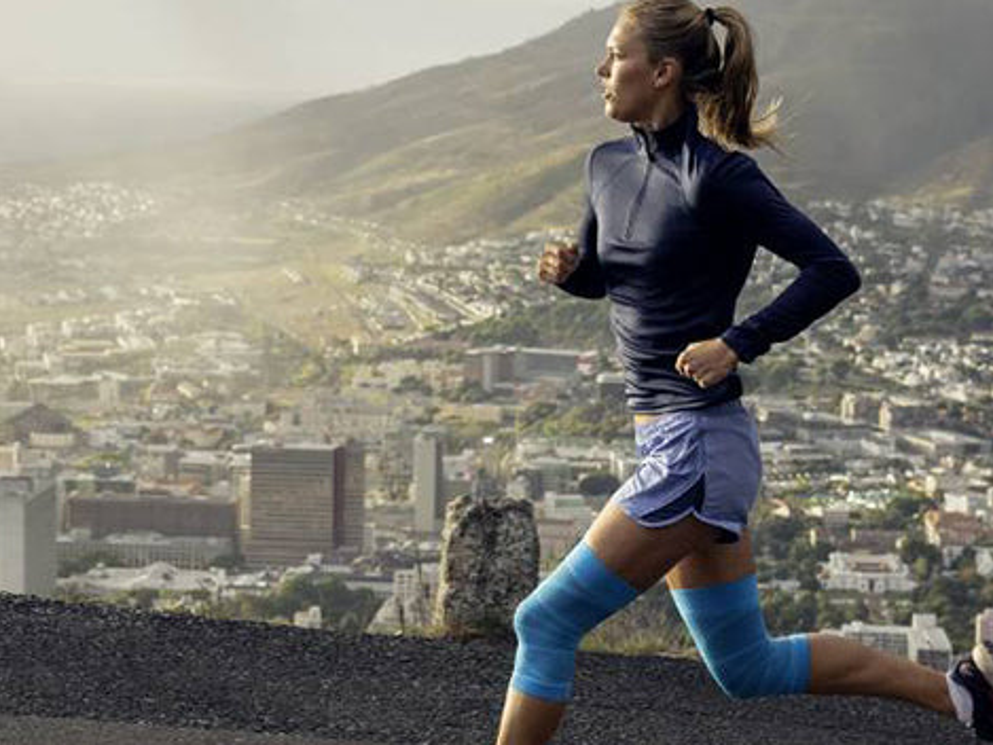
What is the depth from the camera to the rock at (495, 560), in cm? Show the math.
Opposite edges: (489, 494), (489, 644)
Physical size parallel to the image plane ≈ 40.3 cm
Apparent size = 644 - 494 = 150 px
Focal length ≈ 2790 px
Depth = focal length * physical size / apparent size = 2790 * 40.3 / 150 = 749.6 cm
